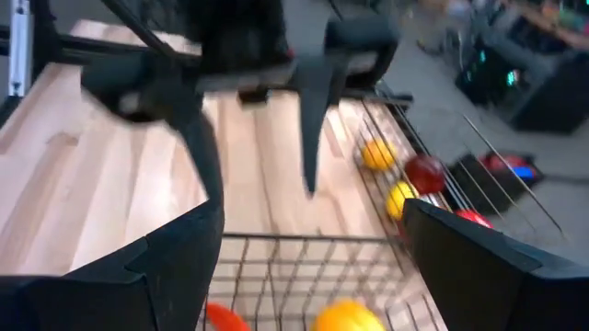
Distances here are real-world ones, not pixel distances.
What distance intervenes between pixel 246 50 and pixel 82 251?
12.27 inches

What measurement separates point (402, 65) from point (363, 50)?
11.431 ft

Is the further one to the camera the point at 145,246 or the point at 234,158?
the point at 234,158

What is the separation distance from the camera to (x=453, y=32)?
4122mm

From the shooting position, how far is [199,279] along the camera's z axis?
3.32 inches

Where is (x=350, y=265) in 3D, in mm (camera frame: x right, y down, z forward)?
(79, 143, 421)

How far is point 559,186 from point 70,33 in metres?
3.232

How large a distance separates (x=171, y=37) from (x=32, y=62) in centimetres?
29.8

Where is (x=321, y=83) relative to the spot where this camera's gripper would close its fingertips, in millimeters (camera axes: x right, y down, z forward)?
(6, -65, 66)

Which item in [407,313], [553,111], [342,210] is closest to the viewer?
[407,313]

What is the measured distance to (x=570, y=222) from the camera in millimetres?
2114

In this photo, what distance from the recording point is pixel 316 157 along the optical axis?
0.175 m

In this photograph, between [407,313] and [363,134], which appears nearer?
[407,313]

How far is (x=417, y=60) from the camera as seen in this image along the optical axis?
11.655 feet

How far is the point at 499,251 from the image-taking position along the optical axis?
6.7 centimetres

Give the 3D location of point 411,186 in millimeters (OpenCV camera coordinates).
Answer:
(198, 38, 503)

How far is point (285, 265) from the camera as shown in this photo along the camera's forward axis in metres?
0.395

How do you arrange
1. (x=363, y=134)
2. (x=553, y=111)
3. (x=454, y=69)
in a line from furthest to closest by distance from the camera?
(x=454, y=69), (x=553, y=111), (x=363, y=134)

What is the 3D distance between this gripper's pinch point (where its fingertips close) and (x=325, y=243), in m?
0.340

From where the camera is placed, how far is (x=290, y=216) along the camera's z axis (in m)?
0.450

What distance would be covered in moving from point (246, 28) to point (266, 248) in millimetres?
297

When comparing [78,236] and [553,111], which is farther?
[553,111]

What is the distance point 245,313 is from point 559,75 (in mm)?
3455

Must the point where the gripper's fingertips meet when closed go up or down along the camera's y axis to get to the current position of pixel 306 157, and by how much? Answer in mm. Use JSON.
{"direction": "up", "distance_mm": 22}

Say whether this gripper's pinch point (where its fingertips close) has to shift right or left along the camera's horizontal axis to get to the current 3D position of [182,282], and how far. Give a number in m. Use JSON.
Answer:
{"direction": "left", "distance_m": 0.038}

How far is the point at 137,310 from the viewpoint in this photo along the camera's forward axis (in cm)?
5.7

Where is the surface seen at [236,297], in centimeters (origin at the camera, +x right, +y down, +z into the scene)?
(-6.7, 15.7, 35.0)
